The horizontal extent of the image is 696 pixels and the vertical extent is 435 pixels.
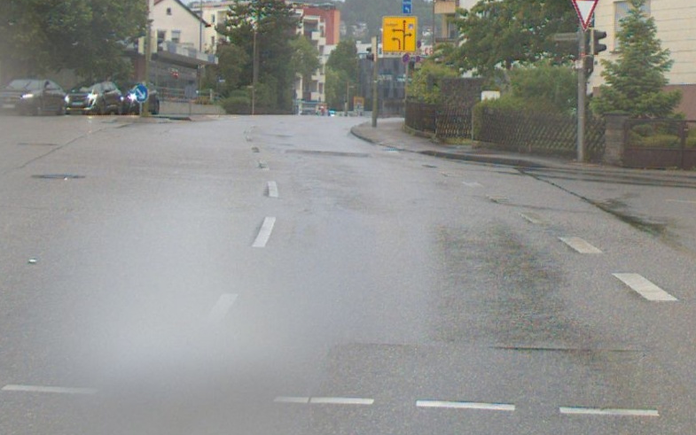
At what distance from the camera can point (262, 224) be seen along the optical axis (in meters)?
15.7

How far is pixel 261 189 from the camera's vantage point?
21090 mm

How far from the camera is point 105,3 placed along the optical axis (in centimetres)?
7436

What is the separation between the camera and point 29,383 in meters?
7.66

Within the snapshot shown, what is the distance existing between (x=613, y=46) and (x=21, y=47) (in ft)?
137

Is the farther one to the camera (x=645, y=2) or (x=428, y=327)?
(x=645, y=2)

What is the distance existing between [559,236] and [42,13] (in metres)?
62.3

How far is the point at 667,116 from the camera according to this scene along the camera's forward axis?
107 feet

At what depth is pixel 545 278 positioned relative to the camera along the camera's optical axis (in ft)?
38.9

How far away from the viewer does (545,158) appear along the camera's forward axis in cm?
3139

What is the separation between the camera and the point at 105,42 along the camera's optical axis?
77.5 metres

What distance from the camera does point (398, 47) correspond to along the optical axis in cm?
6215

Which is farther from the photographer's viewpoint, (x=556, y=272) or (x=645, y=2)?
(x=645, y=2)

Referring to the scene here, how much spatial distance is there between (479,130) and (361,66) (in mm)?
26852

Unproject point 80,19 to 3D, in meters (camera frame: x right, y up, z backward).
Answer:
(-13.35, 9.52, -73.08)

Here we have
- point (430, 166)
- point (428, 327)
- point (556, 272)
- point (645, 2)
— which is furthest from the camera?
point (645, 2)

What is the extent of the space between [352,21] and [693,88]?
29.3 meters

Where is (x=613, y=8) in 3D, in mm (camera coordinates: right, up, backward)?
(7066, 5292, -37525)

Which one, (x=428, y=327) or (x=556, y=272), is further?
(x=556, y=272)

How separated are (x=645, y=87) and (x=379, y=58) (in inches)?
1236

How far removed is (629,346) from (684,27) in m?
27.0

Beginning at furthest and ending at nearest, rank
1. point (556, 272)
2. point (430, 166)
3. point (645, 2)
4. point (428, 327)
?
point (645, 2)
point (430, 166)
point (556, 272)
point (428, 327)

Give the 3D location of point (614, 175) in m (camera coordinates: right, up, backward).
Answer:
(5.05, 0.74, -26.87)
